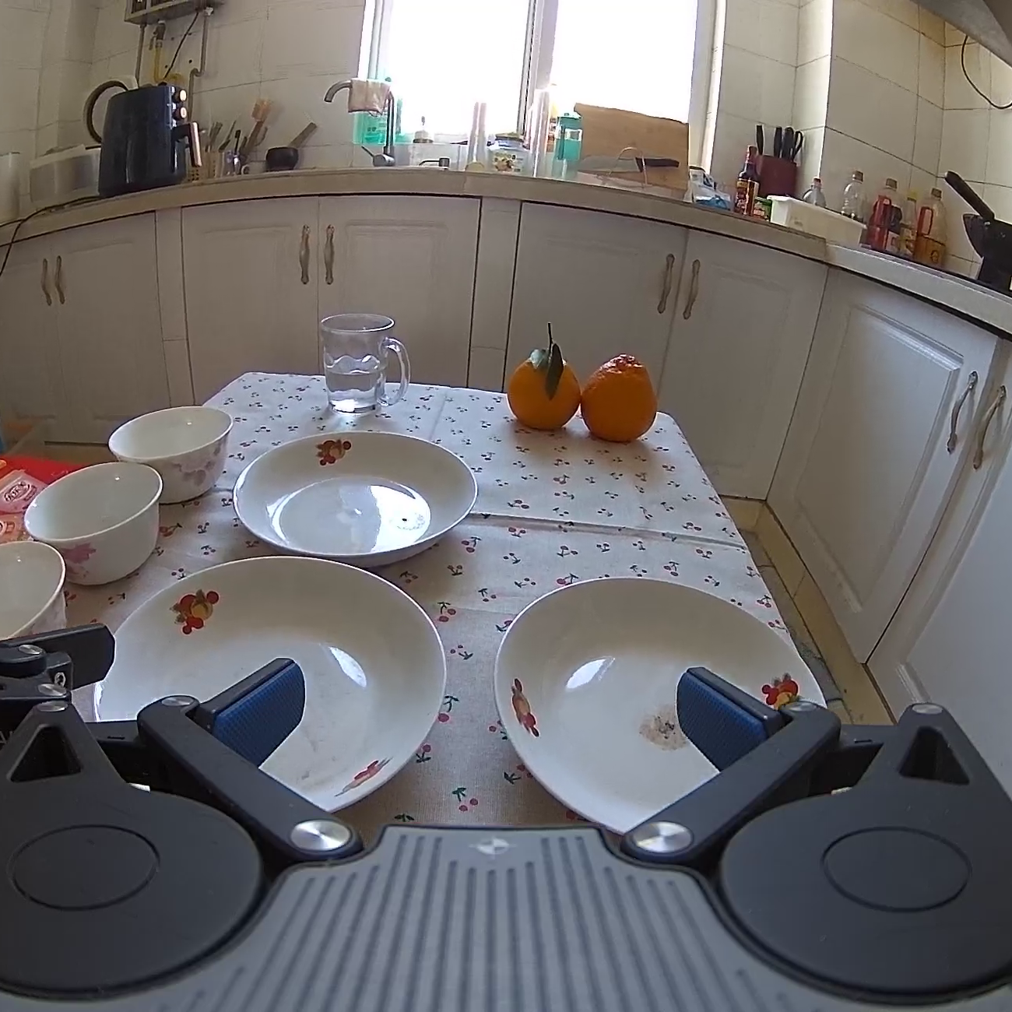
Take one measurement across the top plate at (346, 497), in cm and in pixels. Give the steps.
Physical span ≈ 17.7 cm
Edge pixels: (234, 498), (476, 498)
Apparent span = 476 - 234 = 242 px
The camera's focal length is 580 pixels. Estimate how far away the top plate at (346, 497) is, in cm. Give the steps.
Distance from the camera = focal length × physical span / apparent span = 580 × 17.7 / 242 = 42.4 cm
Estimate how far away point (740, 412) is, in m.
1.34
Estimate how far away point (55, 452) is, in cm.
143.6
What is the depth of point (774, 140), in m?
1.28
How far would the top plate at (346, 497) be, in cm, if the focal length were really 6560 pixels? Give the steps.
Distance from the camera = focal length × physical span / apparent span = 6560 × 17.7 / 242 = 479.8 cm
